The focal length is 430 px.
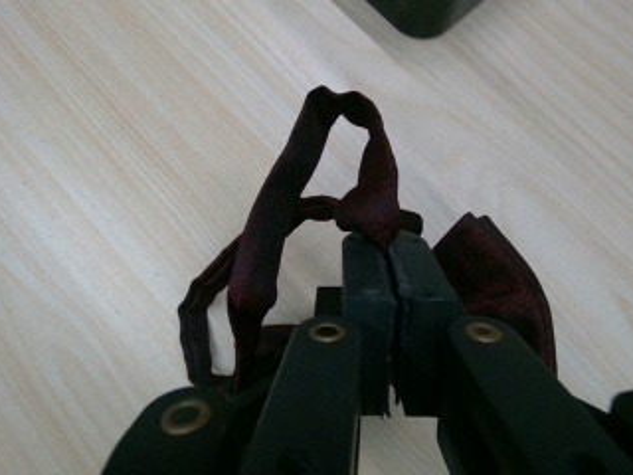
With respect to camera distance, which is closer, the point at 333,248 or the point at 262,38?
the point at 333,248

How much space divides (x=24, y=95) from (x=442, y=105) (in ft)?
0.661

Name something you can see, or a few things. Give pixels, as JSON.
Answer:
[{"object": "bow", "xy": [499, 272]}]

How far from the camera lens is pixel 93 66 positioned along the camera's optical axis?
0.217 meters

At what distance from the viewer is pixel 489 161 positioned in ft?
0.656

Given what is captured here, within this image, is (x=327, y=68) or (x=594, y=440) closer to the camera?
(x=594, y=440)

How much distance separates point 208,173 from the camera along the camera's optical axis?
20.3 cm

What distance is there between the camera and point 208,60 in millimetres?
216

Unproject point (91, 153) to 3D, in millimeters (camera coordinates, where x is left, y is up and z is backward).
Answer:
(104, 39, -207)

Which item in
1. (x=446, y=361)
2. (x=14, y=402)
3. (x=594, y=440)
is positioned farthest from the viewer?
(x=14, y=402)

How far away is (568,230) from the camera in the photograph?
19.2 cm

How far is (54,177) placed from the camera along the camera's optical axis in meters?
0.205

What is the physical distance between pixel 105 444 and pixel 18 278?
0.081m

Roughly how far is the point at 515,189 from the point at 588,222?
0.037 m

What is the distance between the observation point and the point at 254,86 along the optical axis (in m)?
0.212

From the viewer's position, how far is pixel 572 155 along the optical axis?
0.199 metres

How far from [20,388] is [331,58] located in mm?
202

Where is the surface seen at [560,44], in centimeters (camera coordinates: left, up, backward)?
(-12.5, 9.9, -21.2)
